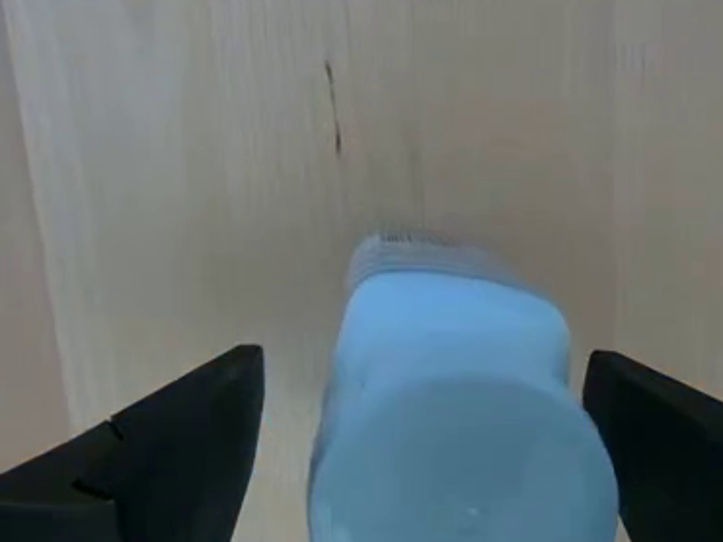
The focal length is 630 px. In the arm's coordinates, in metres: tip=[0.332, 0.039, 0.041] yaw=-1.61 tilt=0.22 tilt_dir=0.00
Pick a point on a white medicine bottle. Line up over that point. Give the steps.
White medicine bottle: at (460, 437)
Spot straight below the gripper: (428, 379)
Gap right in the picture ≈ 0.001 m
Gap up in the picture ≈ 0.004 m
Picture right, in the arm's axes = (cos(yaw), sin(yaw)) = (cos(-1.61), sin(-1.61)) = (-0.039, -0.999)
Picture up, in the arm's axes = (-sin(yaw), cos(yaw)) = (0.999, -0.039)
Move = gap right × picture right + gap up × picture up = 0.001 × (-0.039, -0.999) + 0.004 × (0.999, -0.039) = (0.004, -0.001) m
Target = tip + move = (0.332, 0.039) + (0.004, -0.001) = (0.336, 0.038) m
Length of the move = √(0.004² + (-0.001)²) = 0.004 m
Lined up already (within 0.02 m)? 0.004 < 0.02, so yes
